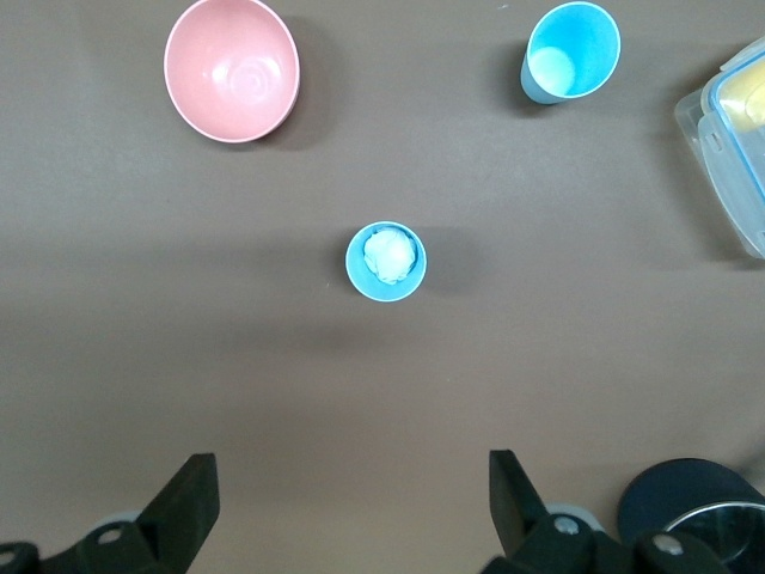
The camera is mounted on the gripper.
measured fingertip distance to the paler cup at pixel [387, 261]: 0.338m.
